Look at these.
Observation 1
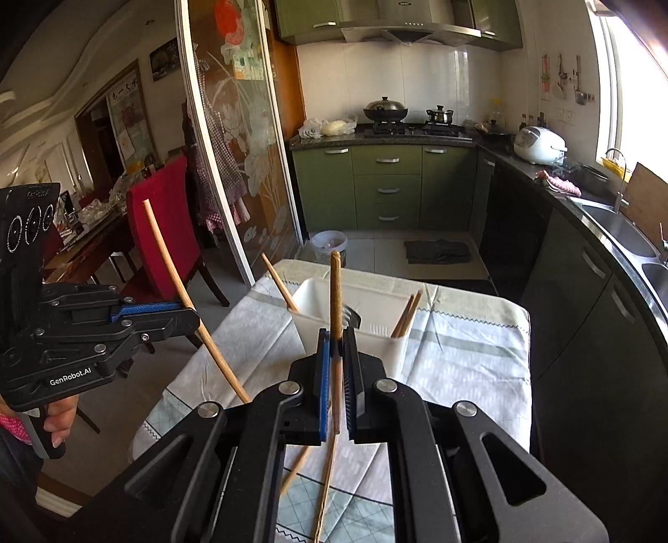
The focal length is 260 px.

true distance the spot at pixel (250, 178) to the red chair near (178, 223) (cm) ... 41.4
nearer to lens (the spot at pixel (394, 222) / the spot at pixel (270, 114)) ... spot at pixel (270, 114)
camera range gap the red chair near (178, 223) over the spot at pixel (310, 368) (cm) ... 97.4
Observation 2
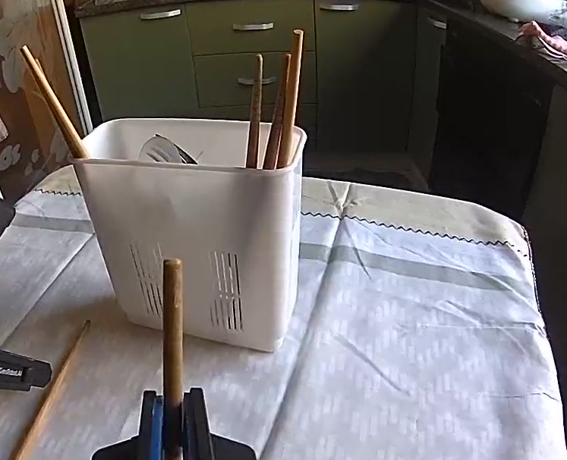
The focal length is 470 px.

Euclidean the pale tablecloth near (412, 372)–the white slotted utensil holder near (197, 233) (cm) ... 18.9
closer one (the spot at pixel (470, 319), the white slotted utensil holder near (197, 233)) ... white slotted utensil holder near (197, 233)
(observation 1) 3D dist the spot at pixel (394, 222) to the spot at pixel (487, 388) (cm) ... 164.6
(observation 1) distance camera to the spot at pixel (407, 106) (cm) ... 168.1
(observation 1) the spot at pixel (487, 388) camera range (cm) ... 32.1
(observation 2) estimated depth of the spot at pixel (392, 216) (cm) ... 49.5
